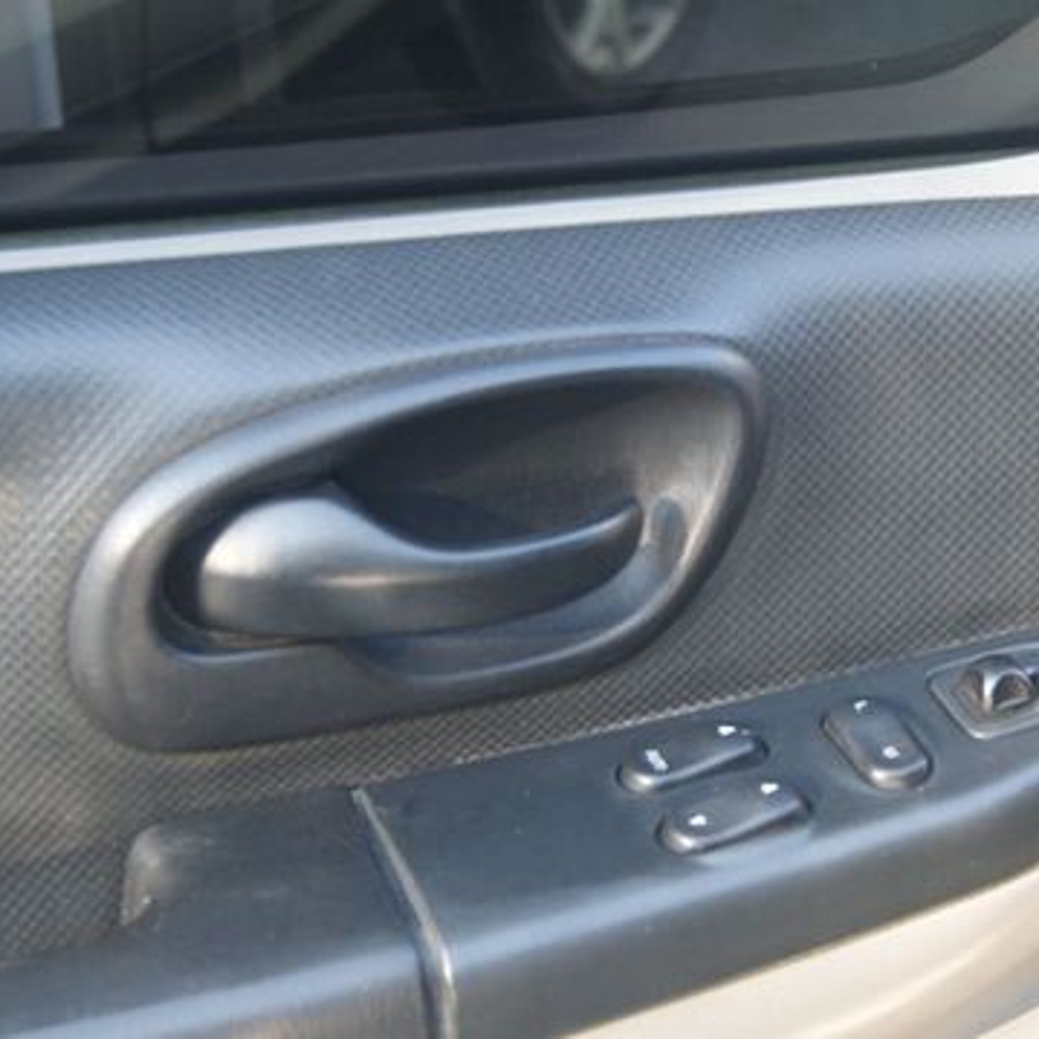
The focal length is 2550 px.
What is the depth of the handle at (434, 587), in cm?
68.0
